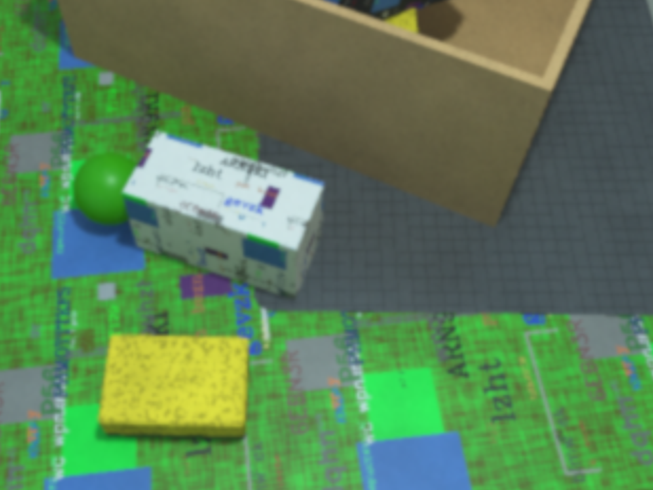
Say the depth of the sponge at pixel <176, 387>.
(1) 374 millimeters
(2) 1380 millimeters
(3) 893 millimeters
(4) 578 millimeters
(4)
In this picture, how far from the camera is the ball at pixel <104, 186>?
(1) 335 millimeters
(2) 627 millimeters
(2)
Is pixel <601, 174> less than 1600 millimeters from the camera?
(1) No
(2) Yes
(2)
Estimate depth: pixel <465, 165>.
(1) 1252 millimeters
(2) 637 millimeters
(3) 2462 millimeters
(4) 4839 millimeters
(2)
I want to know how far pixel <140, 9> is from the camera.
(1) 947 millimeters
(2) 653 millimeters
(2)
Find the depth of pixel <148, 212>.
(1) 367 millimeters
(2) 1001 millimeters
(3) 606 millimeters
(4) 1654 millimeters
(3)
